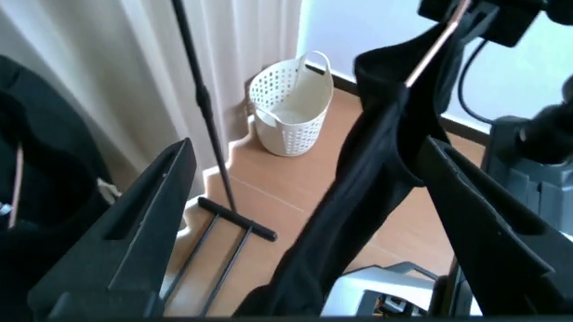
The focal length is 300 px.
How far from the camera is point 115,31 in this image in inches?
23.02

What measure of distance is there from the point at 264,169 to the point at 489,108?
1133 millimetres

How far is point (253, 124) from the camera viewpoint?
1578mm

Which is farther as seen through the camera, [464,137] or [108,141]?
[464,137]

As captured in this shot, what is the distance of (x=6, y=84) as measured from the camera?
40.3cm

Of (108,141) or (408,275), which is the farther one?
(408,275)

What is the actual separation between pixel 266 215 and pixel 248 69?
651mm

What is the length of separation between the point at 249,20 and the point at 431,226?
1190 mm

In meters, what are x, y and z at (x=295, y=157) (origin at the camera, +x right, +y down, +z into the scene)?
(0.045, -0.017, 1.540)

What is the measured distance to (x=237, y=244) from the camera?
1301 mm

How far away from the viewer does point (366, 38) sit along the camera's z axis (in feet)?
4.845

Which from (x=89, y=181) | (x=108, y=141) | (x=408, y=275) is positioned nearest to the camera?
(x=89, y=181)

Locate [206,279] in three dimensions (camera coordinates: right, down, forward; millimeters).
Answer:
(-328, 484, 1225)

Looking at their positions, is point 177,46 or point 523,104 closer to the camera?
point 177,46

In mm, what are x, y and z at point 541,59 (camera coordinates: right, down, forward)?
(1012, -404, 1180)

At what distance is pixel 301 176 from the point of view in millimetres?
1484

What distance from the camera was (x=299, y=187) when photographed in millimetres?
1449

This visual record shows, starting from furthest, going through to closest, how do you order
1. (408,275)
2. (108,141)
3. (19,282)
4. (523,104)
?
1. (523,104)
2. (408,275)
3. (108,141)
4. (19,282)

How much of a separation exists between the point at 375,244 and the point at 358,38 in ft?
3.260

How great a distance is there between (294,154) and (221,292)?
706mm

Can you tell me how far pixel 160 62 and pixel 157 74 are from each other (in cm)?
3.8

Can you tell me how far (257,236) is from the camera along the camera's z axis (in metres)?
1.316

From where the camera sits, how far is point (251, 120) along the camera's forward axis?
154.2 centimetres
